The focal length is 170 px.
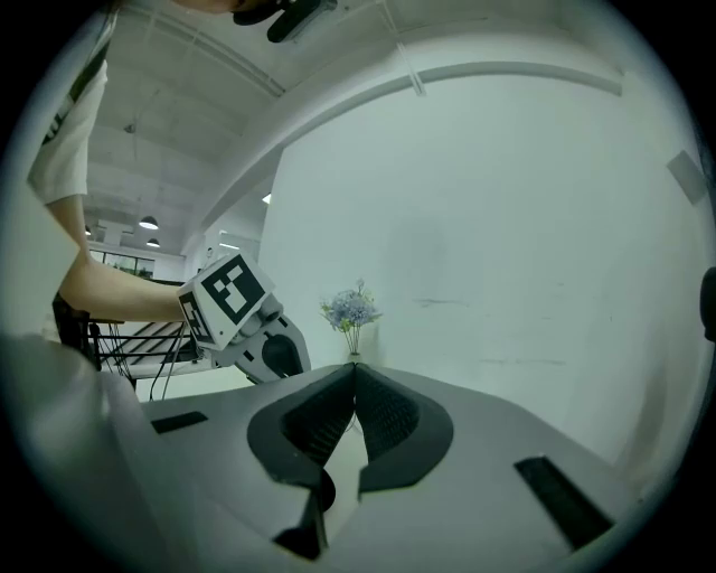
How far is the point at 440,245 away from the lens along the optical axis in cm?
45.9

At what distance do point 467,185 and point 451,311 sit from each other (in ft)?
1.271

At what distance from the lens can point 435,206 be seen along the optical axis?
0.473 metres

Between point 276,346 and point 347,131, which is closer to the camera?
point 276,346

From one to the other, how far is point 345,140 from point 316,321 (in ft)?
2.891

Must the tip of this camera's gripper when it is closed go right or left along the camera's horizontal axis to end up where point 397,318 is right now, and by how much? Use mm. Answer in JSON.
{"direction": "right", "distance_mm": 128}

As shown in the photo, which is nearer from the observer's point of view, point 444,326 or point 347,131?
point 444,326

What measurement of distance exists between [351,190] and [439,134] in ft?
1.334

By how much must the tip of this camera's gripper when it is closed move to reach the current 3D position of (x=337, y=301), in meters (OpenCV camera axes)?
(-0.042, -0.009, 0.288)

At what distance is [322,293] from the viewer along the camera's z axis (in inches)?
26.03

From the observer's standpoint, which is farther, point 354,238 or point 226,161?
point 226,161

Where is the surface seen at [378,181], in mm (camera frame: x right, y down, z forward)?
(78, -383, 583)

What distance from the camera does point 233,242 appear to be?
3.211 meters

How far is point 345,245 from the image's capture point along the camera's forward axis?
631mm

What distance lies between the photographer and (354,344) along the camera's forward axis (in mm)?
499

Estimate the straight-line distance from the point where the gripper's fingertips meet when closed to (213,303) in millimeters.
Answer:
129

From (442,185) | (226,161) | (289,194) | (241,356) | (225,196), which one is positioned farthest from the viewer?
(226,161)

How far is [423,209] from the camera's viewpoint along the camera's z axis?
49.2 cm

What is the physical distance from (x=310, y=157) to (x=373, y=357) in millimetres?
1061

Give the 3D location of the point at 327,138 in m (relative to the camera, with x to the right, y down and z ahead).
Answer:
(-0.173, -0.818, 0.777)

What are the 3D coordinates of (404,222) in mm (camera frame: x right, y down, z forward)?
(150, -197, 521)

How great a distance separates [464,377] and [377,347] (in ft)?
0.899

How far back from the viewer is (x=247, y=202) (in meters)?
2.986

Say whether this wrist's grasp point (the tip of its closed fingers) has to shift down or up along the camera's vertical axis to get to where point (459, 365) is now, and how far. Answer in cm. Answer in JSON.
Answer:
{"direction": "down", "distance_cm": 17.2}

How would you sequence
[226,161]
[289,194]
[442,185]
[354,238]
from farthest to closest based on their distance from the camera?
1. [226,161]
2. [289,194]
3. [354,238]
4. [442,185]

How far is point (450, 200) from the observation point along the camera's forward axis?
451 millimetres

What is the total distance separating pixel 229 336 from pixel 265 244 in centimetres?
95.4
